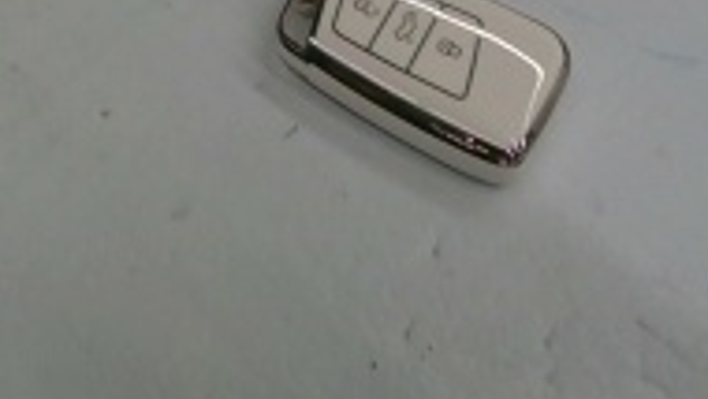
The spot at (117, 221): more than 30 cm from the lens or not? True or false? false
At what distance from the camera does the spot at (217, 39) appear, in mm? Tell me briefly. Measured from the camera, the spot at (217, 39) is 196 mm away.
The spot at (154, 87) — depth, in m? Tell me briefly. The depth of the spot at (154, 87) is 0.188 m.
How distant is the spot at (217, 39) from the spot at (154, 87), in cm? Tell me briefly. The spot at (154, 87) and the spot at (217, 39) sit about 2.1 cm from each other.
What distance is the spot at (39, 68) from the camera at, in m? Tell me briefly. The distance from the camera to the spot at (39, 68) is 0.187 m.
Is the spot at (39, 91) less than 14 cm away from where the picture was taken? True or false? false
